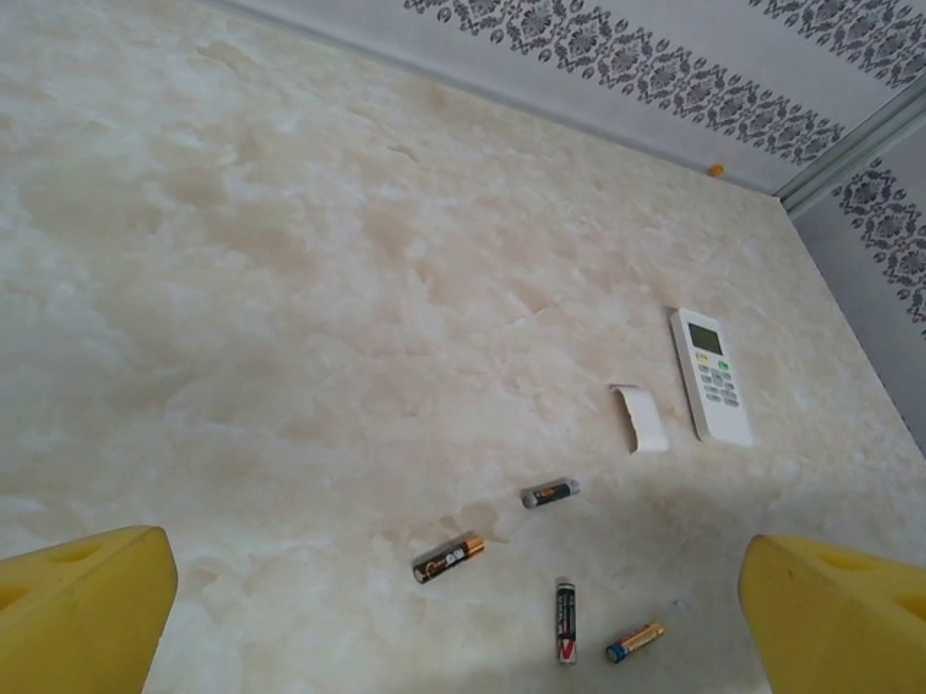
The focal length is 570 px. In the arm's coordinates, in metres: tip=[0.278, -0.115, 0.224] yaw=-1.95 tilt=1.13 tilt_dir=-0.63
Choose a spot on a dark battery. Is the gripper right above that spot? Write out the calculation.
Dark battery: pixel (468, 545)
Going straight down, the gripper lands at: (232, 673)
Gap right in the image ≈ 0.112 m
Gap up in the image ≈ 0.068 m
Image right, in the arm's axes = (cos(yaw), sin(yaw)) = (cos(-1.95), sin(-1.95)) = (-0.370, -0.929)
Image up, in the arm's axes = (-sin(yaw), cos(yaw)) = (0.929, -0.370)
Move = gap right · image right + gap up · image up = 0.112 · (-0.370, -0.929) + 0.068 · (0.929, -0.370) = (0.022, -0.129) m
Target = tip + move = (0.278, -0.115) + (0.022, -0.129) = (0.300, -0.244) m
Length of the move = √(0.022² + (-0.129)²) = 0.131 m
Lined up (within 0.02 m)? 0.131 ≥ 0.02, so no
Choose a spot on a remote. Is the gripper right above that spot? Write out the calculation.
Remote: pixel (715, 396)
Going straight down, the gripper lands at: (232, 673)
Gap right in the image ≈ 0.343 m
Gap up in the image ≈ 0.221 m
Image right, in the arm's axes = (cos(yaw), sin(yaw)) = (cos(-1.95), sin(-1.95)) = (-0.370, -0.929)
Image up, in the arm's axes = (-sin(yaw), cos(yaw)) = (0.929, -0.370)
Move = gap right · image right + gap up · image up = 0.343 · (-0.370, -0.929) + 0.221 · (0.929, -0.370) = (0.078, -0.400) m
Target = tip + move = (0.278, -0.115) + (0.078, -0.400) = (0.356, -0.515) m
Length of the move = √(0.078² + (-0.400)²) = 0.408 m
Lined up (within 0.02 m)? 0.408 ≥ 0.02, so no
